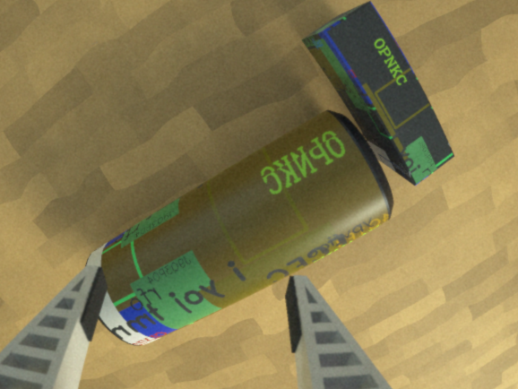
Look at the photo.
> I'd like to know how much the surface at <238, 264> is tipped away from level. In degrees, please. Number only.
1
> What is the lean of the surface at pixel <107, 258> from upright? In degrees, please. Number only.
25
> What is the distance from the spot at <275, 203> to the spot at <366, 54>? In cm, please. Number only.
6.3
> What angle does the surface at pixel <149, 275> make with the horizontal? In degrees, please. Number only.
28
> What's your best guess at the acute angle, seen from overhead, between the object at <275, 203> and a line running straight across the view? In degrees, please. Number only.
30
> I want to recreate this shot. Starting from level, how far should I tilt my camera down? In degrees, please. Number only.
70
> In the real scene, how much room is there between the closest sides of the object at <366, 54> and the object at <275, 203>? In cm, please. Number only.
0.8
